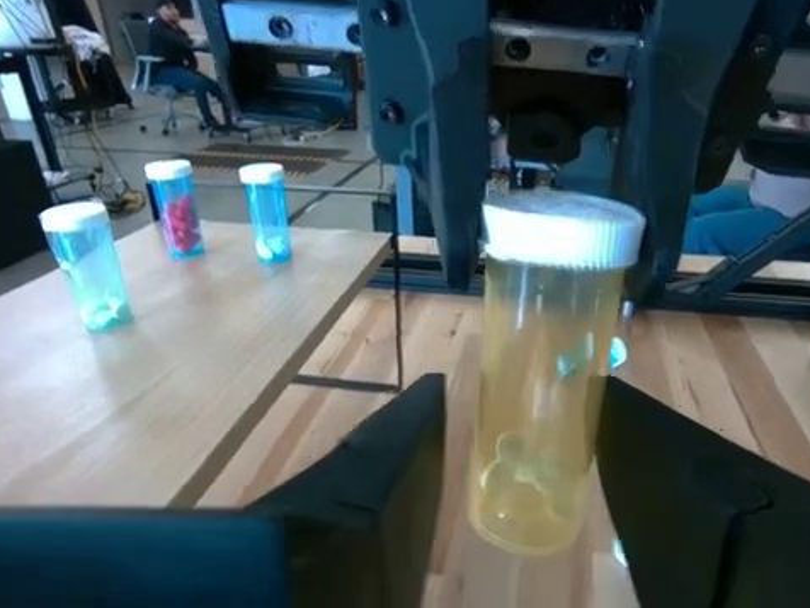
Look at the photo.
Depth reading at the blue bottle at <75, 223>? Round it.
I'd estimate 0.26 meters.

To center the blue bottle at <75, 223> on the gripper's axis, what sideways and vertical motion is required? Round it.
You'd go 0.21 meters to the left and 0.00 meters up.

